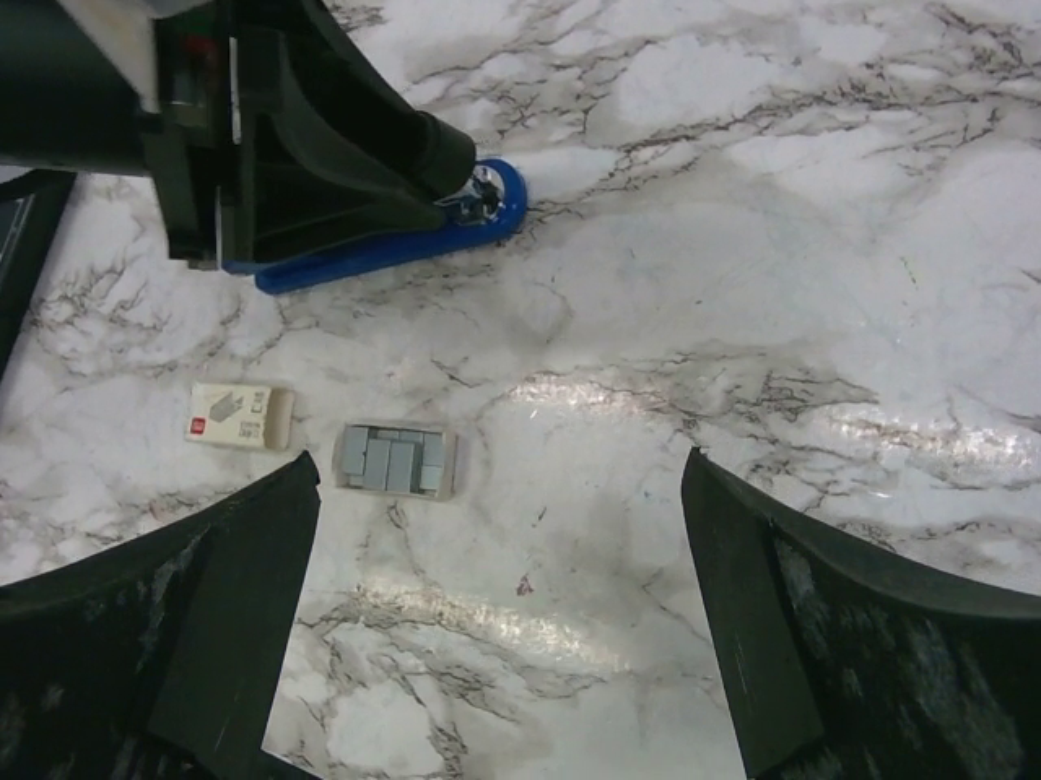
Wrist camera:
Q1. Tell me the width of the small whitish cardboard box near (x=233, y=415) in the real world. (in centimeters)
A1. 3.0

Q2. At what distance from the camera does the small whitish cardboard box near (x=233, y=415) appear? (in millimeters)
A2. 317

